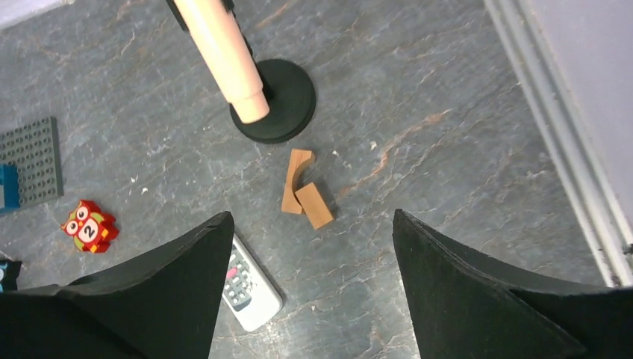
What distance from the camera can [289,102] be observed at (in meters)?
0.41

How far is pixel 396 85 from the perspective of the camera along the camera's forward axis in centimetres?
40.4

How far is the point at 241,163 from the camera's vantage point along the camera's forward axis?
424 mm

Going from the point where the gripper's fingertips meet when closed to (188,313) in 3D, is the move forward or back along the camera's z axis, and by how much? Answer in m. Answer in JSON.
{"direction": "back", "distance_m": 0.053}

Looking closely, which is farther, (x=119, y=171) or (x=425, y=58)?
(x=119, y=171)

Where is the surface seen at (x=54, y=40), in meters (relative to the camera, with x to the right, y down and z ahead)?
(-0.426, -0.228, 0.522)

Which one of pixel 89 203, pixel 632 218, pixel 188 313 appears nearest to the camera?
pixel 188 313

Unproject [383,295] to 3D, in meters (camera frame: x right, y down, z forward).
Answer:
(0.078, 0.130, 0.365)

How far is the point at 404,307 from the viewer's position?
1.176ft

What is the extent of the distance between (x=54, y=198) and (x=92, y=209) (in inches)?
3.30

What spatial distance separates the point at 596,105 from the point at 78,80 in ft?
2.27

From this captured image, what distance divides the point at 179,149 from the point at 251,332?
258mm

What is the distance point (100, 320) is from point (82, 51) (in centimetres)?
60.2

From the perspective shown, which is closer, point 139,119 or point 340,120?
point 340,120

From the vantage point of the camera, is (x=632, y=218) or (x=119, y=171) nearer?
(x=632, y=218)

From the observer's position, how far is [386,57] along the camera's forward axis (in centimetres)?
41.2

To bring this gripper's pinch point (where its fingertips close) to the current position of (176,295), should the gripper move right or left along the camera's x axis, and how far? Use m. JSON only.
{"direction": "left", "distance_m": 0.037}

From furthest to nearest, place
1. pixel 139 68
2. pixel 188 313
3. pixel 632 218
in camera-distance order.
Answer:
pixel 139 68
pixel 632 218
pixel 188 313

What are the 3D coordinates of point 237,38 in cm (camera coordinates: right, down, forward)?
(-5.4, -9.8, 22.4)

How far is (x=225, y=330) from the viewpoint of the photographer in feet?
1.28

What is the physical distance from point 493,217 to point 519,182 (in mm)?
49

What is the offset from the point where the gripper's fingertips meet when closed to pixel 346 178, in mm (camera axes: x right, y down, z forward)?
(40, -19, 246)

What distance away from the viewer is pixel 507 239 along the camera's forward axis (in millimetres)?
351

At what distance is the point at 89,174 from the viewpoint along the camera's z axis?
1.525ft

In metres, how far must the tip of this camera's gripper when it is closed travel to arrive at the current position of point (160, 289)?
0.08

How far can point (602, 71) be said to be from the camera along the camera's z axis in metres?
0.33

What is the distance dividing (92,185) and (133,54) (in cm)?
20.5
